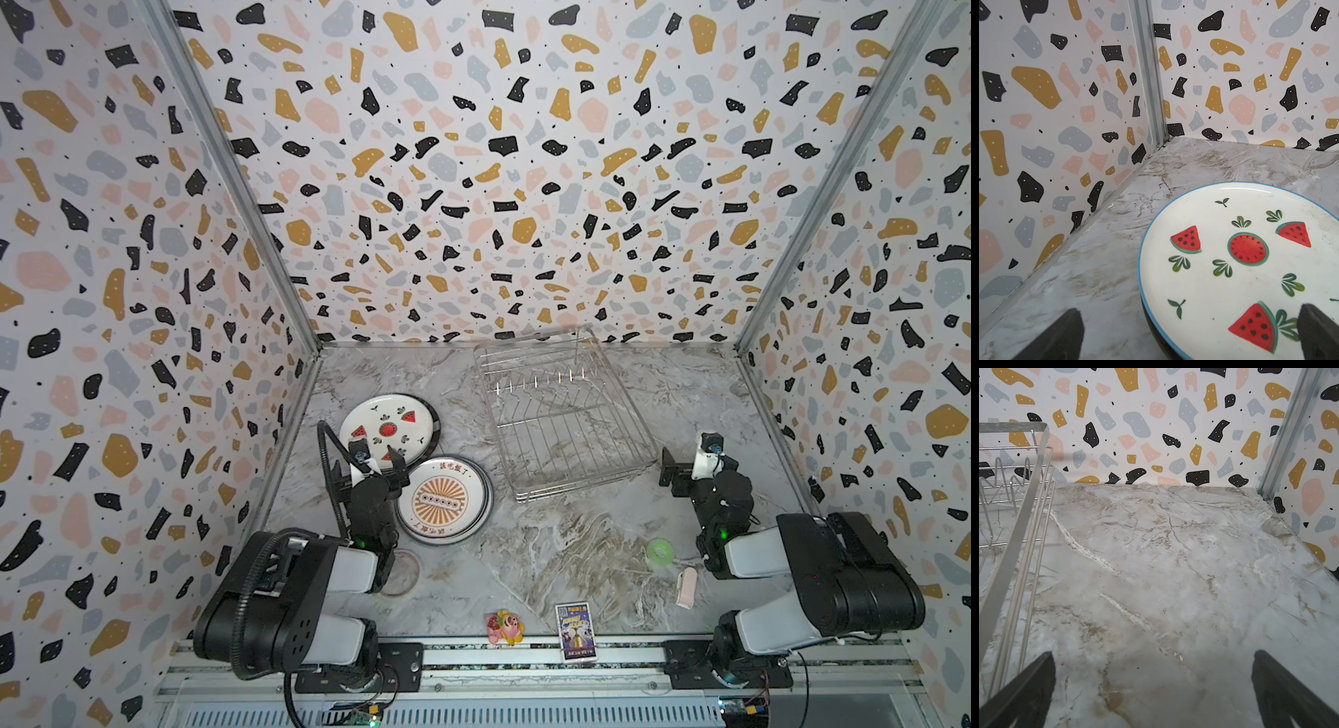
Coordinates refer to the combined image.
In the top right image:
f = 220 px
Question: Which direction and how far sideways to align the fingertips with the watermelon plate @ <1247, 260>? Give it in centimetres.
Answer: Roughly 5.7 centimetres to the right.

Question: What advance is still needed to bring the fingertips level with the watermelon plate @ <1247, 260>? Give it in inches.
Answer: Around 3.9 inches to go.

